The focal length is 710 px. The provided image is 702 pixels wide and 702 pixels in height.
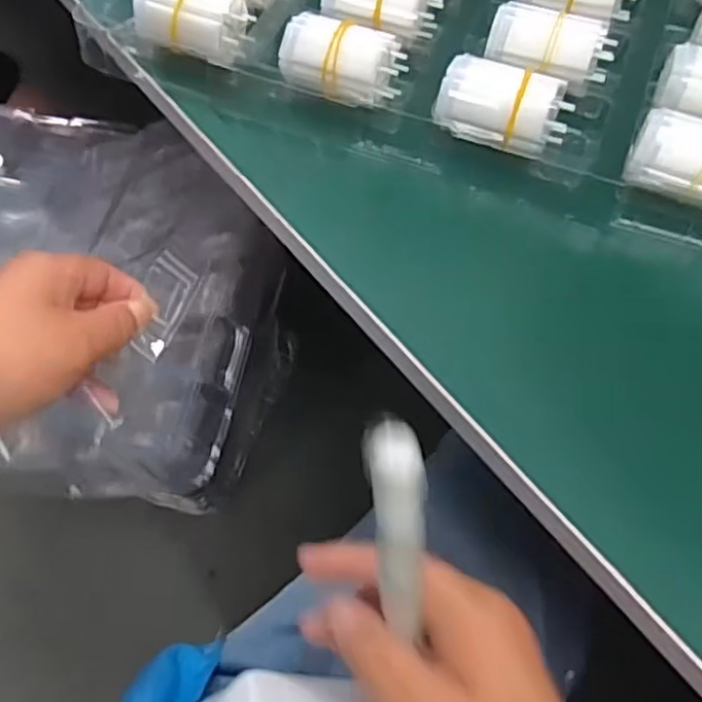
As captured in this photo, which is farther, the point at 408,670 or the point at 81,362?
the point at 81,362

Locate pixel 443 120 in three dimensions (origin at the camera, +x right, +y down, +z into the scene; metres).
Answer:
(0.048, -0.120, 0.364)

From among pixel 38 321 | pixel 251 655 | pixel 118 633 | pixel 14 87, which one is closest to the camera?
pixel 38 321

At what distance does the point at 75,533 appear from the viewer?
2.948 feet

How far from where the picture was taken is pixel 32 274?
32.0cm

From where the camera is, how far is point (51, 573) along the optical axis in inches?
35.53

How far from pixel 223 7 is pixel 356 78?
8.6 centimetres

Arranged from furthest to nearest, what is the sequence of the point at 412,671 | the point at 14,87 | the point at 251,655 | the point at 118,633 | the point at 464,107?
the point at 14,87
the point at 118,633
the point at 251,655
the point at 464,107
the point at 412,671

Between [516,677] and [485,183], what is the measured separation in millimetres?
239

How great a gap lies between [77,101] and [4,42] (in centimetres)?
13.1

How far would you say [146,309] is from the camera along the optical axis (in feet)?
1.227

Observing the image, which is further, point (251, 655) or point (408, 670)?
point (251, 655)

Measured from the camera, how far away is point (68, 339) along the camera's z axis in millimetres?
320

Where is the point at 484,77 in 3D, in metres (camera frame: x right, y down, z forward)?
(0.067, -0.137, 0.351)

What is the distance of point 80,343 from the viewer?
1.059ft

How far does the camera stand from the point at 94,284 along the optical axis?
0.360m

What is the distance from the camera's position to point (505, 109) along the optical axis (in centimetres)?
34.9

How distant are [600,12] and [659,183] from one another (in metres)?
0.120

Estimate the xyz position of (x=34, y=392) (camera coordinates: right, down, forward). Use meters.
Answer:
(-0.142, 0.018, 0.312)

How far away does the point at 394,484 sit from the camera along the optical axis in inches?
9.18

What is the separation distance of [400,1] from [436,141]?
8.2 cm

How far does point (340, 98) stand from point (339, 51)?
0.95 inches

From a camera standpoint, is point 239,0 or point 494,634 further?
point 239,0
